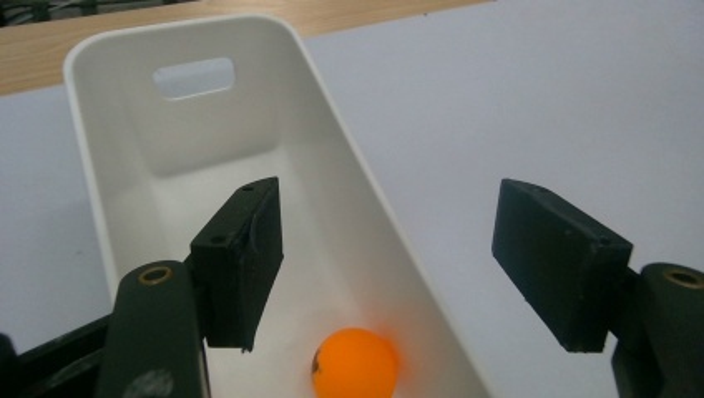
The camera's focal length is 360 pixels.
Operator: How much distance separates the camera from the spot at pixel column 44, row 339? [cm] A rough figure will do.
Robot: 18 cm.
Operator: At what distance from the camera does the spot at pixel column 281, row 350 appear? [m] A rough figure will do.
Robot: 0.19 m.
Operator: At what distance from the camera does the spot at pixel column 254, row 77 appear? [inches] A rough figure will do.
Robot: 8 in.
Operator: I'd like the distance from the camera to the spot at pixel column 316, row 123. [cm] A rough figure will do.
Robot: 18 cm.
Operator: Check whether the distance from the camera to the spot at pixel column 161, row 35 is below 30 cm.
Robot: Yes.
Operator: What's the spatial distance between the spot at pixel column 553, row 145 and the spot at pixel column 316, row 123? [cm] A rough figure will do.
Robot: 22 cm.
